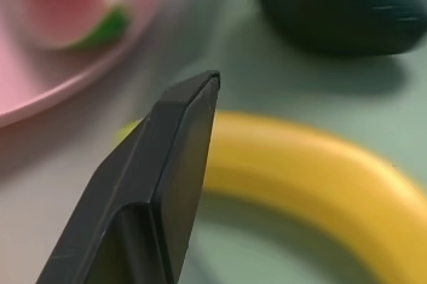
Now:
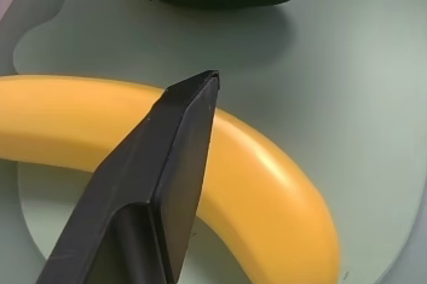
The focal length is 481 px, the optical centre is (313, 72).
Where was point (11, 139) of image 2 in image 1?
hidden
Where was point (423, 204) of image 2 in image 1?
out of view
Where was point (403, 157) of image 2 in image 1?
out of view
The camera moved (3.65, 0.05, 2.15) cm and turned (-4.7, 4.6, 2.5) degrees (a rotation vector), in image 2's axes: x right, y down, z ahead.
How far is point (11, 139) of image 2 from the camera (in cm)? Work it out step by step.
Match in image 1: hidden, so can't triangulate
Depth by eye ≈ 15.9 cm
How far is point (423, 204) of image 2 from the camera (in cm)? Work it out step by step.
Match in image 1: out of view, so can't triangulate
Depth by eye ≈ 20.0 cm
